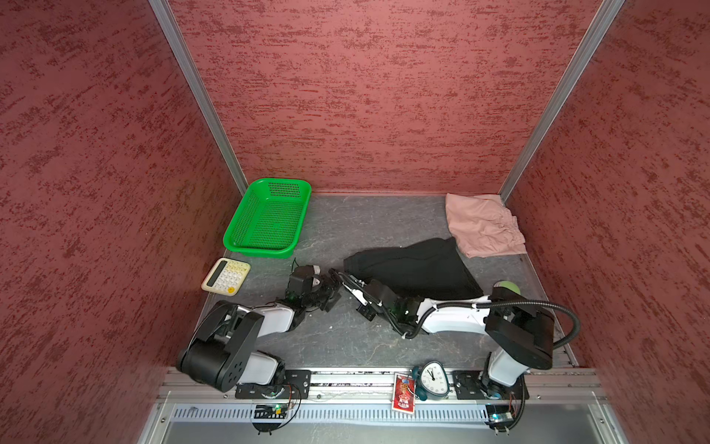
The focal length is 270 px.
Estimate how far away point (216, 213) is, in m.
1.025
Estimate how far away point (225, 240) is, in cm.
95.6
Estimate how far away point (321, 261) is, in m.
1.013
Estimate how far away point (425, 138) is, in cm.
103.5
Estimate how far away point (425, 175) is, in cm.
118.4
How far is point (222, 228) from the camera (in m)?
1.064
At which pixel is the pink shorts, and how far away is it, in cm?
(479, 225), 108.7 cm
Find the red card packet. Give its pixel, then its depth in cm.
(403, 387), 73.5 cm
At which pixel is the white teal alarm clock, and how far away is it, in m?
(431, 381), 0.729 m
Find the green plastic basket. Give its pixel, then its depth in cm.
(269, 219), 113.6 cm
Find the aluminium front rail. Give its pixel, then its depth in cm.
(377, 406), 72.6 cm
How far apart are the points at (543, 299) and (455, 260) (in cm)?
33.9
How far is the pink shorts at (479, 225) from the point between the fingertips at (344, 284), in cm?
59.9
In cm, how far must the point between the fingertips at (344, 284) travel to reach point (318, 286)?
12.3
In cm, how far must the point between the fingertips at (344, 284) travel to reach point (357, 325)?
13.7
